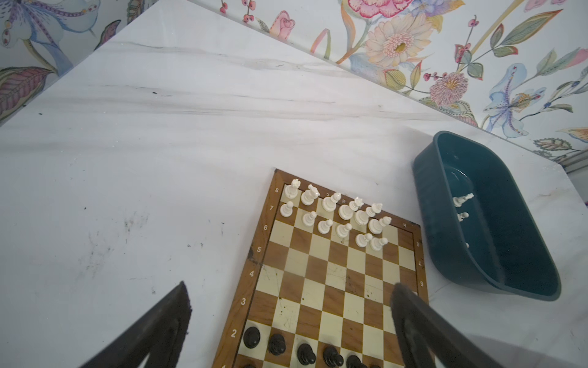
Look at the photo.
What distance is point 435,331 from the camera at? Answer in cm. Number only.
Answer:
6.8
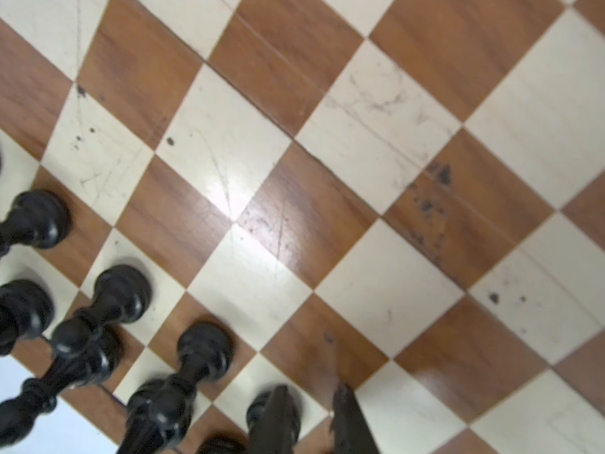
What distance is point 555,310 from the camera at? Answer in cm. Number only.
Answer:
8.2
